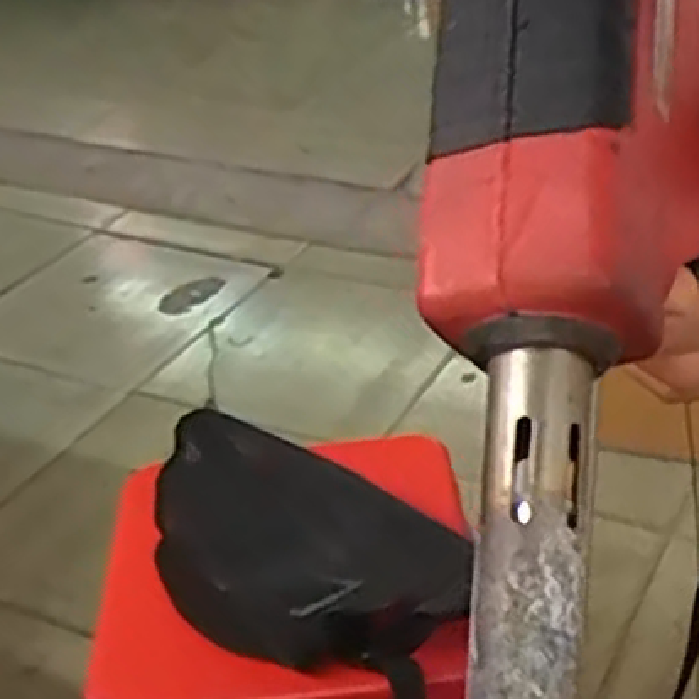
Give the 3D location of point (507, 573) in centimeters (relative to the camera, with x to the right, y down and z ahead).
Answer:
(1.8, 2.6, 12.5)

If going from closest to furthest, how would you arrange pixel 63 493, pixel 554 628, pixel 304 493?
pixel 554 628 → pixel 304 493 → pixel 63 493

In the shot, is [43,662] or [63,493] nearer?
[43,662]

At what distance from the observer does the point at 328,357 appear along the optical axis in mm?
1584

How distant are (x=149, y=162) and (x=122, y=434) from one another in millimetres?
808

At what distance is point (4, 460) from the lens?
5.077 feet

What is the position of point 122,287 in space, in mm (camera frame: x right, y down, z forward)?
(-377, -101, 1876)

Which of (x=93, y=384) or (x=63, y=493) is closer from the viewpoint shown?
(x=63, y=493)

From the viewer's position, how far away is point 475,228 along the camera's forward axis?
0.445ft

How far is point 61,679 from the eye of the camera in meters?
1.247

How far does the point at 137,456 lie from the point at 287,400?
213mm

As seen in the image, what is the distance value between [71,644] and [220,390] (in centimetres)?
41.6

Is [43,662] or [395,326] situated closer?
[43,662]

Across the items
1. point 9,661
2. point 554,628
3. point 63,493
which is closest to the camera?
point 554,628

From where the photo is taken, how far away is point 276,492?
0.737 m

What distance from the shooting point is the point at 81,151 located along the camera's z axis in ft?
7.510

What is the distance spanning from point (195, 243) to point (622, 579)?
1052 mm

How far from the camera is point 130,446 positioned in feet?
4.950

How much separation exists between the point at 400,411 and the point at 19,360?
0.734 meters

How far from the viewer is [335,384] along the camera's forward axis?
5.006ft

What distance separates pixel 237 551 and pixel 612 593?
60.7cm

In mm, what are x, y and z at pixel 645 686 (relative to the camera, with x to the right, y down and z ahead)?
(291, 331, 1049)

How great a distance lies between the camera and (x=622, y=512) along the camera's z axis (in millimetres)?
1246
